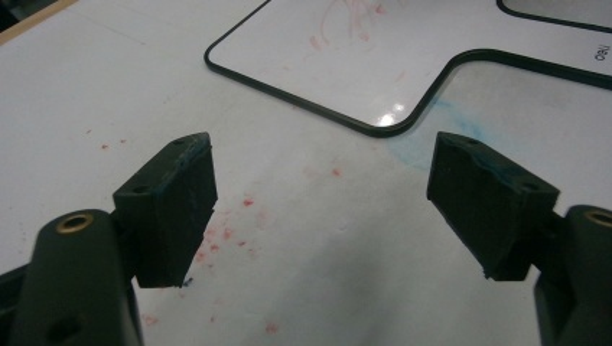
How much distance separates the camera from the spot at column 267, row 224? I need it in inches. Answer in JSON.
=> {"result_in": 6}
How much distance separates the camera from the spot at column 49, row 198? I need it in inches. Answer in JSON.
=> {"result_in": 7}
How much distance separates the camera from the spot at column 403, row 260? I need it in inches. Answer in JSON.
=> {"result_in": 5}
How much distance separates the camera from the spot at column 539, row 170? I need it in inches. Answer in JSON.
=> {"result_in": 5}
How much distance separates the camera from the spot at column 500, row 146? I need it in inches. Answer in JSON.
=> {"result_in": 6}
